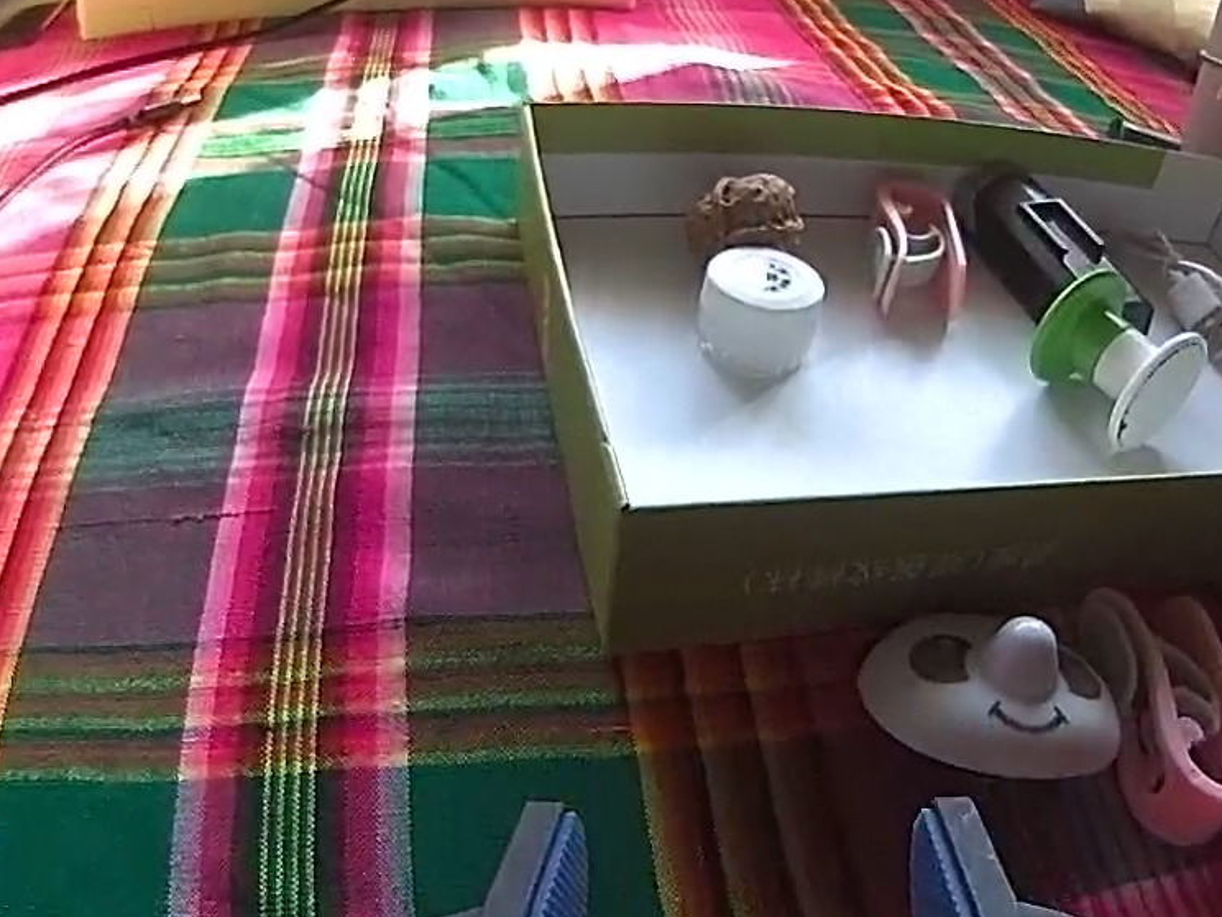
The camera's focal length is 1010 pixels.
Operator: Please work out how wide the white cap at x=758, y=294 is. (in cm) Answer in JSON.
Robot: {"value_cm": 2.6}
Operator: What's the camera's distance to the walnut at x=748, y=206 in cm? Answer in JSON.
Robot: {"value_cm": 23.0}
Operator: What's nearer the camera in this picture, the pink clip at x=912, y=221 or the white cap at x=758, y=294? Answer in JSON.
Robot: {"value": "white cap"}
